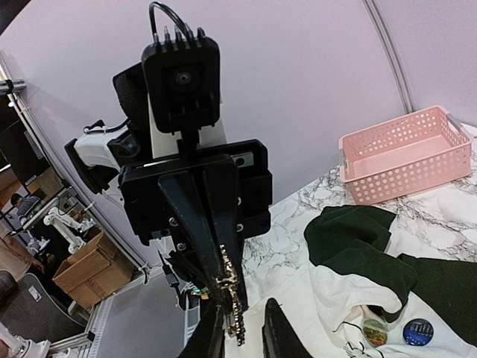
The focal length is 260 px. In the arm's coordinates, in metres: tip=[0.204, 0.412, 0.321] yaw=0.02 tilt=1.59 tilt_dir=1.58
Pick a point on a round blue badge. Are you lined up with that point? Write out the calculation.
Round blue badge: pixel (418, 332)
Where the gripper would land if lowered straight down: (242, 309)
Error right in the image ≈ 0.103 m
Error up in the image ≈ 0.068 m (as if seen from straight overhead; perspective puts the point's pixel below the landing spot)
Image right, in the arm's axes = (cos(yaw), sin(yaw)) = (cos(0.02), sin(0.02)) = (1.000, 0.020)
Image up, in the arm's axes = (-sin(yaw), cos(yaw)) = (-0.020, 1.000)
Move = error right * image right + error up * image up = 0.103 * (1.000, 0.020) + 0.068 * (-0.020, 1.000) = (0.102, 0.070) m
Goal = tip + move = (0.204, 0.412) + (0.102, 0.070) = (0.306, 0.482) m
Distance to move = sqrt(0.102^2 + 0.070^2) = 0.124 m
Lined up (within 0.02 m)? 0.124 >= 0.02, so no
